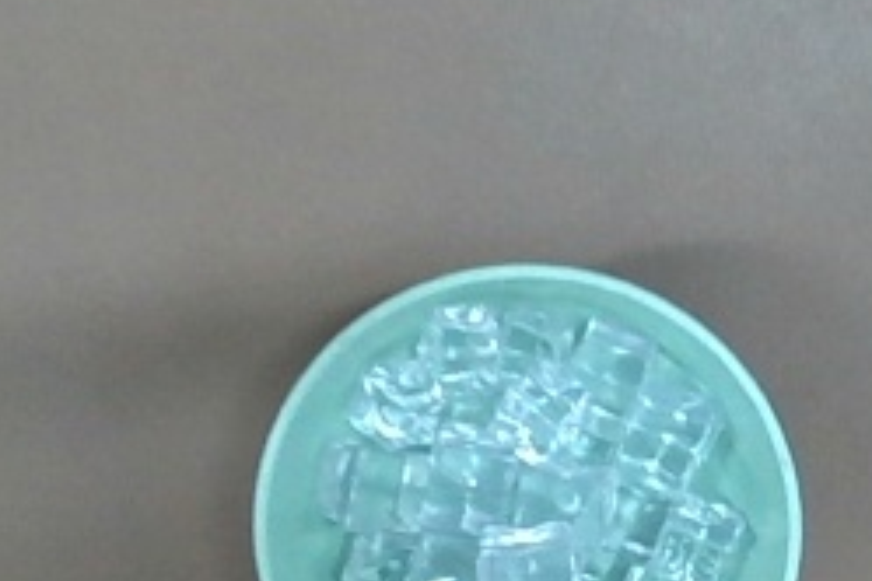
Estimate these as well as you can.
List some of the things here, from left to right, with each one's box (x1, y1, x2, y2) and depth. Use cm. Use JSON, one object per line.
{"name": "clear ice cube", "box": [315, 441, 361, 525], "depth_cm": 34.8}
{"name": "clear ice cube", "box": [336, 448, 410, 536], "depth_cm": 35.3}
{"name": "clear ice cube", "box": [350, 357, 441, 448], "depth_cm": 34.8}
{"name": "clear ice cube", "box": [396, 455, 469, 536], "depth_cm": 35.8}
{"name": "clear ice cube", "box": [417, 304, 501, 396], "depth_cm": 34.5}
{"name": "clear ice cube", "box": [434, 388, 511, 472], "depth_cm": 35.7}
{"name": "clear ice cube", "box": [445, 448, 522, 536], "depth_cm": 36.0}
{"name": "clear ice cube", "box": [494, 364, 578, 466], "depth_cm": 35.5}
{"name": "clear ice cube", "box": [497, 308, 574, 382], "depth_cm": 35.1}
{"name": "clear ice cube", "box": [511, 466, 620, 542], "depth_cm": 36.2}
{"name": "clear ice cube", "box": [550, 392, 627, 472], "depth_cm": 35.7}
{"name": "clear ice cube", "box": [567, 315, 655, 416], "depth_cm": 34.9}

